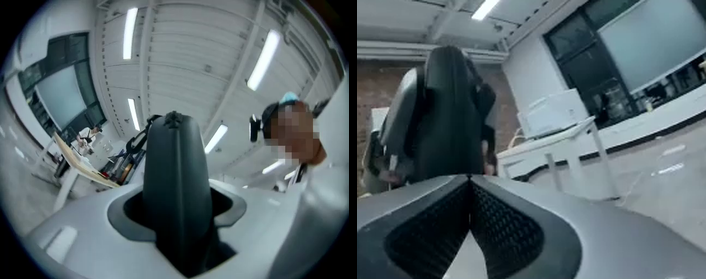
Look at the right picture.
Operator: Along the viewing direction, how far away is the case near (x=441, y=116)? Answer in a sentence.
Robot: The case near (x=441, y=116) sits about 0.4 ft away.
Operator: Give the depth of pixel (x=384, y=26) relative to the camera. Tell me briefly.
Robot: Maybe 6.0 ft.
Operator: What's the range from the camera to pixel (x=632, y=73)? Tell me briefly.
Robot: About 10.3 ft from the camera.
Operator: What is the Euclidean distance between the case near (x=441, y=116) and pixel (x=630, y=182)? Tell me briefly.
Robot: Just about 7.2 ft.
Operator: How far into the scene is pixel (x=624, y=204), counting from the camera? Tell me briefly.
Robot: Close to 5.4 ft.
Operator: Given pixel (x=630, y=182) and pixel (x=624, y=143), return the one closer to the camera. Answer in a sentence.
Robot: Pixel (x=630, y=182) is closest.
